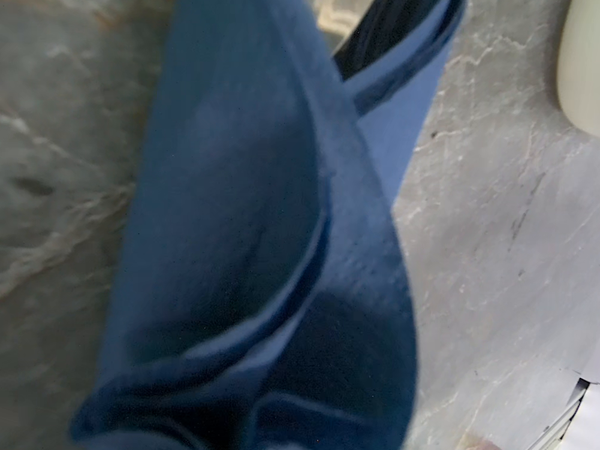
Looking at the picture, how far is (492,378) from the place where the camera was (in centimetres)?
26.8

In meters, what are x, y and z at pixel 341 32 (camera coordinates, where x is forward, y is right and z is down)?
(0.088, 0.007, -0.037)

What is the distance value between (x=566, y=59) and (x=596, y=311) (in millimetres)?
336

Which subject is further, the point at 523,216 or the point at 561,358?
the point at 561,358

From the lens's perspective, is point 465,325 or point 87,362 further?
point 465,325

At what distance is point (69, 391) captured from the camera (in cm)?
7.0

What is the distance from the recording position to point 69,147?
2.28 inches

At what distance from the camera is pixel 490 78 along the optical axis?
14.4 cm

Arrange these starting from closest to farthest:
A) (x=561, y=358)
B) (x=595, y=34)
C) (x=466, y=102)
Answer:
(x=466, y=102)
(x=595, y=34)
(x=561, y=358)

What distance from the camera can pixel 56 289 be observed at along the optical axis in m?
0.063

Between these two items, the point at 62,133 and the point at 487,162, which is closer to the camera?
the point at 62,133

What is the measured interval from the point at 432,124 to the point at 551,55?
0.232 ft

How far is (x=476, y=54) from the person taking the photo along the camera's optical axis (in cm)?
13.4

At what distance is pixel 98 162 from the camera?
62 mm

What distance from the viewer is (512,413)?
13.47 inches

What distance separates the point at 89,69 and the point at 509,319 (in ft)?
0.826

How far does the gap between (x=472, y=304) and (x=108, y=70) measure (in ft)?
0.614

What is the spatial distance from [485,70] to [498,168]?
43 mm

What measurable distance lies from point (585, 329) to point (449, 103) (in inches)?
14.83

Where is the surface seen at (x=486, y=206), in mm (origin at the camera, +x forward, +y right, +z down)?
(176, 69, -6)

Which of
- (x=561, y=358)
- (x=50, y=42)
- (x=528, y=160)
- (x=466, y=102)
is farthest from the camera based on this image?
(x=561, y=358)

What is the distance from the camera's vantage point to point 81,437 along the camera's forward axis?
0.237 feet

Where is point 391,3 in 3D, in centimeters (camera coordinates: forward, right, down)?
(9.4, 1.8, -4.4)
